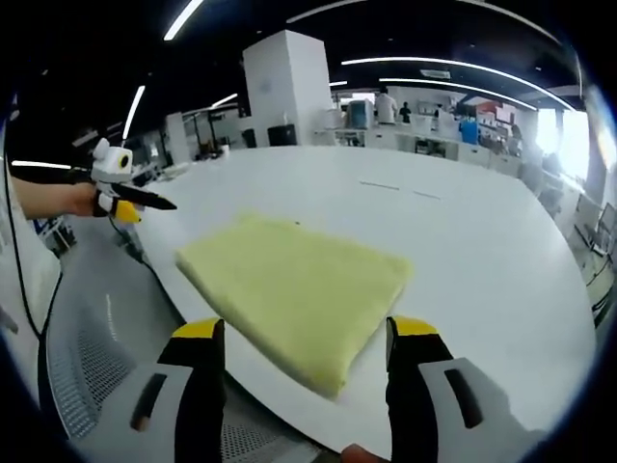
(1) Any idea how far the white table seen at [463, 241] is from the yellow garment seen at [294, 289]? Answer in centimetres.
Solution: approximately 32 cm
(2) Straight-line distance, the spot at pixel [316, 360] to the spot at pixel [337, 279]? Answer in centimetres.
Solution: approximately 12 cm
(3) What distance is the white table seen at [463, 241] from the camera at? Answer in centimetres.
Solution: approximately 30 cm
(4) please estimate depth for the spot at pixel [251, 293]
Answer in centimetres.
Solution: approximately 27 cm
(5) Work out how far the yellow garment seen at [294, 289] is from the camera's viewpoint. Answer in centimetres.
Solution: approximately 27 cm
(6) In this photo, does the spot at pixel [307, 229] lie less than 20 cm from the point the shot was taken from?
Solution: no
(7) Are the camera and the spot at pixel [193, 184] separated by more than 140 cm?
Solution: no
